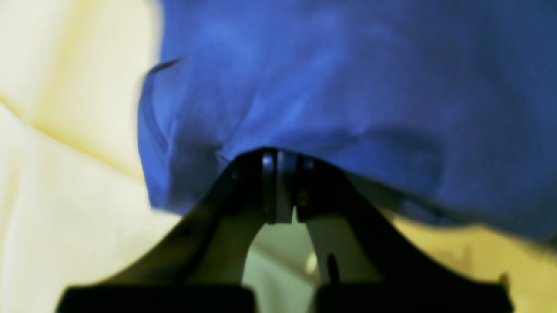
Question: Give the range difference of pixel [25, 199] relative to pixel [336, 240]. Use centimetres. Tell me briefly.
Answer: Around 5.7 centimeters, I think.

Question: Let me know the depth of pixel [171, 35]. Use centimetres. Tell me briefly.
Answer: Roughly 12.1 centimeters from the viewpoint.

Question: Give the 3D distance separating pixel [234, 91] and pixel [25, 199]. Use centimetres. Tell me briefly.
Answer: The distance is about 13.4 centimeters.

Question: Find out if pixel [14, 222] is farther than 9 centimeters from the camera
Return a boolean.
Answer: True

